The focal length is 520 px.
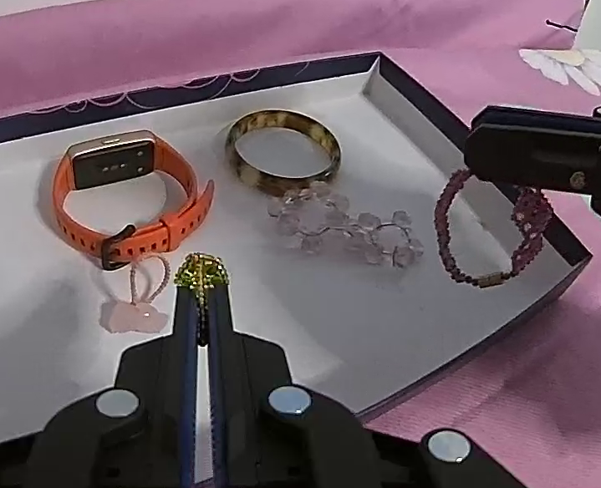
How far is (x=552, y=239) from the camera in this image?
24.5 centimetres

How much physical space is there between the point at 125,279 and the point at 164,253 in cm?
2.1

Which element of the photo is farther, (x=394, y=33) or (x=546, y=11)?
(x=546, y=11)

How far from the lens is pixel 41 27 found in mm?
260

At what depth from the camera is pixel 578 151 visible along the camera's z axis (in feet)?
0.443

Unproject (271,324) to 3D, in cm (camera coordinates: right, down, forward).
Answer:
(-1.1, 3.3, 20.9)

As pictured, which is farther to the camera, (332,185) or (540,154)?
(332,185)

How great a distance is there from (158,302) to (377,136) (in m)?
0.171

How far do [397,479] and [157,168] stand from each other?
0.660 feet

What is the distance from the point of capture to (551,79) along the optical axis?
1.360 feet

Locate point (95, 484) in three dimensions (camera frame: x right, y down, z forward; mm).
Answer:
(-27, 36, 64)

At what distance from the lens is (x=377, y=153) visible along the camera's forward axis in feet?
0.966

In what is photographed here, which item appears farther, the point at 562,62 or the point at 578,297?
the point at 562,62

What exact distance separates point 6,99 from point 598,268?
373 millimetres

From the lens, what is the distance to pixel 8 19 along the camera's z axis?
9.87 inches

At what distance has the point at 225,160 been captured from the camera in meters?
0.263

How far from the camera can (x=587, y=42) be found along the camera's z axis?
2.236ft
